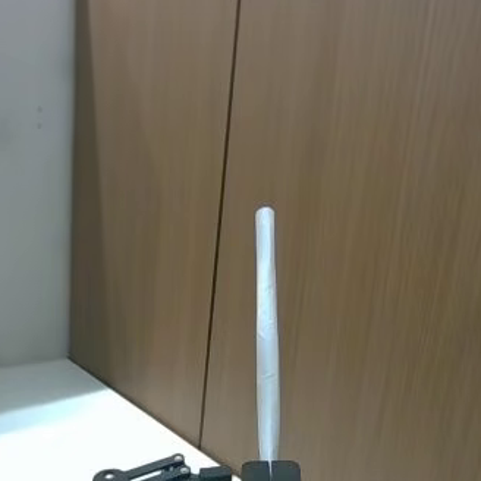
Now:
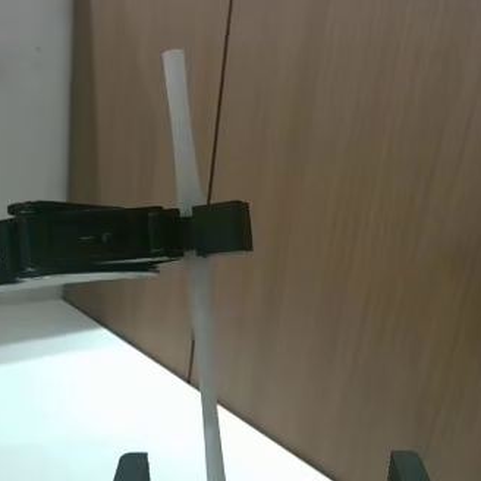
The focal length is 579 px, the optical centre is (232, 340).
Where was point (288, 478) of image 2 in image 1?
out of view
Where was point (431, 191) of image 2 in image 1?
[456, 250]
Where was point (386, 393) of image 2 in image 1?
[414, 466]
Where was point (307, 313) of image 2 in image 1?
[324, 377]
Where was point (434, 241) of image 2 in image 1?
[462, 303]
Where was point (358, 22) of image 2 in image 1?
[369, 76]
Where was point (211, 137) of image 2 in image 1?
[217, 193]
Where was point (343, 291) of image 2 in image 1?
[363, 355]
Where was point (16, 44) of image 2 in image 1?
[18, 104]
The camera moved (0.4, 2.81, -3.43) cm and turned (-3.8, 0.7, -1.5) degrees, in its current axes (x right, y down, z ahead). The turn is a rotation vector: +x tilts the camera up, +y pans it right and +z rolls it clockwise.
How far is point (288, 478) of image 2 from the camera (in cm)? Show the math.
Match in image 1: out of view, so can't triangulate
Estimated depth ≈ 57.7 cm
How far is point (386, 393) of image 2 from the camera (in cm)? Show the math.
Match in image 1: (414, 466)
Lens distortion: small
Without the rotation = (414, 466) rotated by (3.8, -0.7, 1.5) degrees = (401, 430)
Disparity in y = 430 - 393 = 37 px
Pixels from centre = 430 - 340 = 90 px
Depth = (focal length · move down - pixels from centre · move ahead) / disparity = (579 · 2.81 - 90 · (-3.43)) / 37 = (1626.99 - (-308.7)) / 37 = 1935.69 / 37 = 52.3 cm
